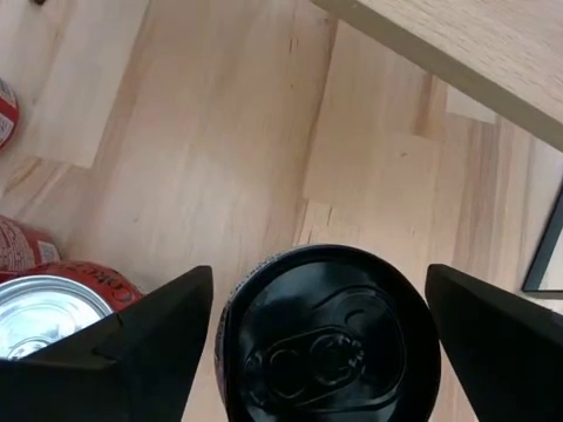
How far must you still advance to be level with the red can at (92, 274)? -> Around 0.8 inches
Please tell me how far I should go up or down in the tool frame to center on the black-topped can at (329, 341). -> Down by 0.3 inches
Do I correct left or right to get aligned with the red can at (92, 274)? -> Left
